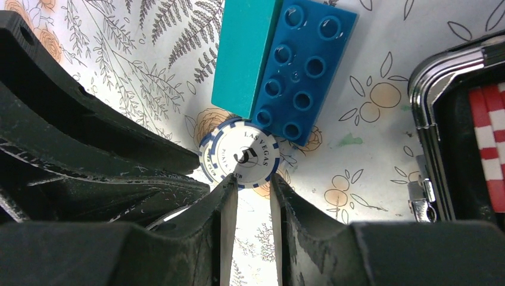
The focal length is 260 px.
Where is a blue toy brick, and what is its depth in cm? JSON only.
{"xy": [314, 25], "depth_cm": 10.8}
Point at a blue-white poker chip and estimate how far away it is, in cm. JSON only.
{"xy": [244, 146], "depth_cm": 14.7}
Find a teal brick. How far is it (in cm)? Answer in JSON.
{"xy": [251, 15], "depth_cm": 11.5}
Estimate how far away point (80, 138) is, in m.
0.129
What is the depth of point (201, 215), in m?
0.084
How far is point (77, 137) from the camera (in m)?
0.128
